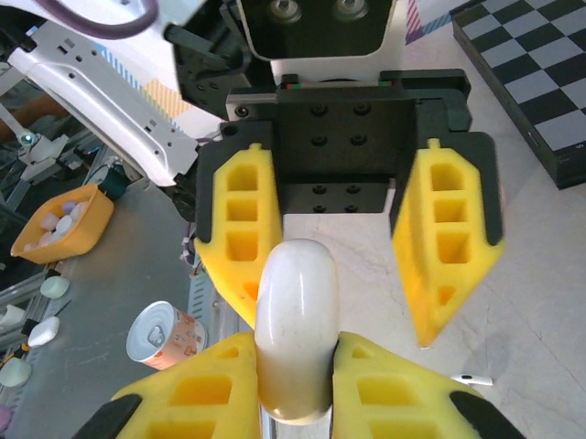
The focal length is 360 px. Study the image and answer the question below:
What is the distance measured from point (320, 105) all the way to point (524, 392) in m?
0.287

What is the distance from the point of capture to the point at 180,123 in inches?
30.43

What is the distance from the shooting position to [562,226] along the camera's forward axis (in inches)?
13.19

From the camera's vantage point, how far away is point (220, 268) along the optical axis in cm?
11.4

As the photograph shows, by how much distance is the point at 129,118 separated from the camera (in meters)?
0.396

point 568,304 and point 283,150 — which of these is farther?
point 568,304

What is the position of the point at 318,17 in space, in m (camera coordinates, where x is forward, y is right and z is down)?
(0.099, 0.008, -0.056)

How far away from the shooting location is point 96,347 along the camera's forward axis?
0.570 meters

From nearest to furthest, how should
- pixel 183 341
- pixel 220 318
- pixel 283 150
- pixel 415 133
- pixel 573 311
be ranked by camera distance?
pixel 415 133 < pixel 283 150 < pixel 573 311 < pixel 183 341 < pixel 220 318

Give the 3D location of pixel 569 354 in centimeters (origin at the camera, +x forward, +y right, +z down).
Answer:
(27.9, 21.9, 10.5)

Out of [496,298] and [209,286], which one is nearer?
[496,298]

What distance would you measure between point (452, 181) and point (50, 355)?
0.727 metres

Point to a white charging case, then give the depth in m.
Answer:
[295, 329], 0.077 m

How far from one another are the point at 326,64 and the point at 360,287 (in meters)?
0.304

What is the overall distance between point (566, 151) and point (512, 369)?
205 mm

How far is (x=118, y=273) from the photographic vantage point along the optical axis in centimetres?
66.5

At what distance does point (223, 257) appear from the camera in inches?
4.51

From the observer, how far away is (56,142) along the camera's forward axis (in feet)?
4.101
